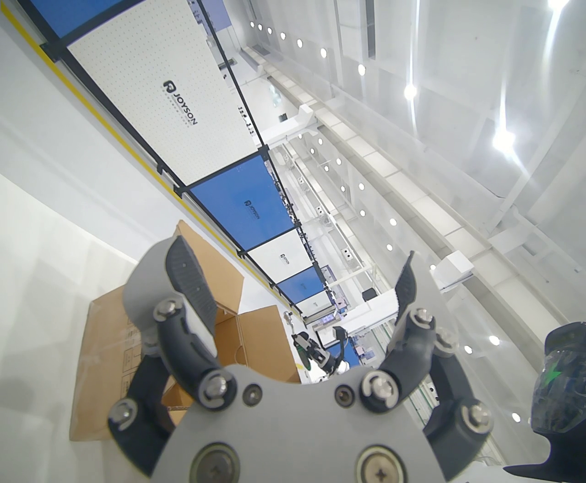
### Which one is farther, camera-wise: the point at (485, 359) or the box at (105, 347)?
point at (485, 359)

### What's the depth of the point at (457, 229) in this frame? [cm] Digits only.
524.7

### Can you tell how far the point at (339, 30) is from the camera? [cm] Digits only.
541.1

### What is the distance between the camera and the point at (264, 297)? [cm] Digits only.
393.9

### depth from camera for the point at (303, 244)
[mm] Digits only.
4007

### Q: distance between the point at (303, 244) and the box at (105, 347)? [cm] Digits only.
369.4

